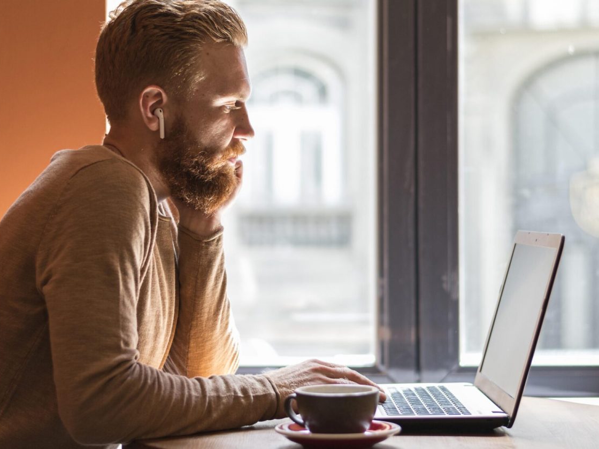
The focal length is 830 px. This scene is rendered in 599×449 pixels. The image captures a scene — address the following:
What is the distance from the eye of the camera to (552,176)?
2.26 m

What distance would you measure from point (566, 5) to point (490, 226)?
629 millimetres

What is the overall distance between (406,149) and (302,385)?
113 cm

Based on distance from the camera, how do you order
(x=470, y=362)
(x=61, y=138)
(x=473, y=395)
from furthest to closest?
(x=470, y=362)
(x=61, y=138)
(x=473, y=395)

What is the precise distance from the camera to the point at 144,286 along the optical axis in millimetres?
1253

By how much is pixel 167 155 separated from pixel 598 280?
1402mm

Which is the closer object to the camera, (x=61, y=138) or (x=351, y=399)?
(x=351, y=399)

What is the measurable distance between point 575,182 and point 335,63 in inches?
28.2

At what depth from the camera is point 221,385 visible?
1.12 m

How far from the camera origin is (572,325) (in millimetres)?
2281

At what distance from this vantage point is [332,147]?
2248 millimetres

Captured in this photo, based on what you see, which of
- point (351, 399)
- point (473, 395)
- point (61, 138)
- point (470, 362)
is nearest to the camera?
point (351, 399)

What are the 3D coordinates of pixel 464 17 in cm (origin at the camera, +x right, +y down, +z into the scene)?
(44, -55, 224)

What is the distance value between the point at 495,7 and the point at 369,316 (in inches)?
35.1

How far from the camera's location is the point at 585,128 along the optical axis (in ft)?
7.45

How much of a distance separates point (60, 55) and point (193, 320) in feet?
2.50

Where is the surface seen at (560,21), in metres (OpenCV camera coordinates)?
(0.70, -0.55, 2.28)

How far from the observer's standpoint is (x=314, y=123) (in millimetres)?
2249

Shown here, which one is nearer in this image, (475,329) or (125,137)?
(125,137)

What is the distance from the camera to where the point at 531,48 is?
2.27 meters

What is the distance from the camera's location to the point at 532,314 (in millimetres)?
1193

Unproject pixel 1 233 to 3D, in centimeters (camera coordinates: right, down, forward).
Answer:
(-42, 1, 113)
